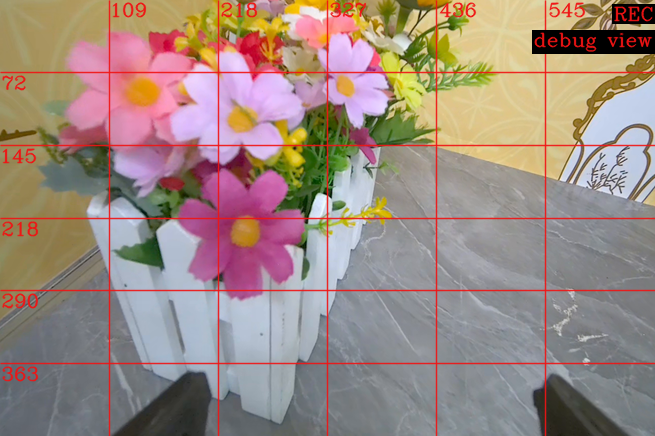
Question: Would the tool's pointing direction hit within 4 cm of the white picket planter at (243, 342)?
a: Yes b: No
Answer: b

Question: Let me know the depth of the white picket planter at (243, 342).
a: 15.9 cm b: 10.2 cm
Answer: a

